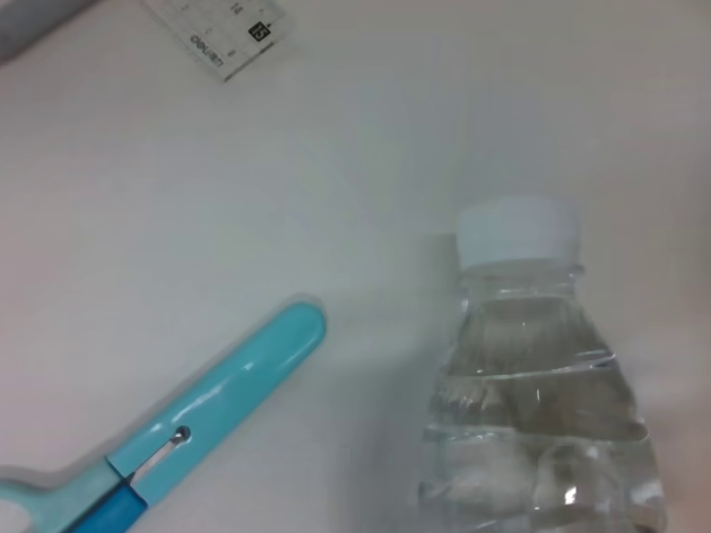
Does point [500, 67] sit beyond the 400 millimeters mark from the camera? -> no
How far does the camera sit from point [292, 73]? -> 21.5 centimeters
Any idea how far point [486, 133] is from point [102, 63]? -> 12.0 centimeters
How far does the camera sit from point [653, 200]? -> 22.1 centimeters
